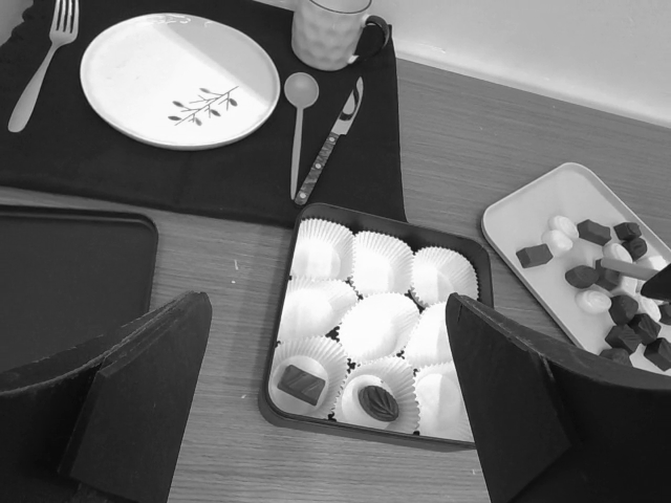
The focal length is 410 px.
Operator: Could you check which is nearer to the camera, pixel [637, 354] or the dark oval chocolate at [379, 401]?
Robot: the dark oval chocolate at [379, 401]
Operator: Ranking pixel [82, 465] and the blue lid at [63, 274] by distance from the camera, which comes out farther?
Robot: the blue lid at [63, 274]
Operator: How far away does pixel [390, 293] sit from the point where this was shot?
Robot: about 36.7 cm
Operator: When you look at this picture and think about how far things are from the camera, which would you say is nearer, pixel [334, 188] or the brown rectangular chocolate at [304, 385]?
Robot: the brown rectangular chocolate at [304, 385]
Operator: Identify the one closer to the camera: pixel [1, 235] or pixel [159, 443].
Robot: pixel [159, 443]
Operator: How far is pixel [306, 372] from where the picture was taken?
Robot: about 33.6 cm
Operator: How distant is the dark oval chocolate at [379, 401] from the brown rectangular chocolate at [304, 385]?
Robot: about 6.3 cm
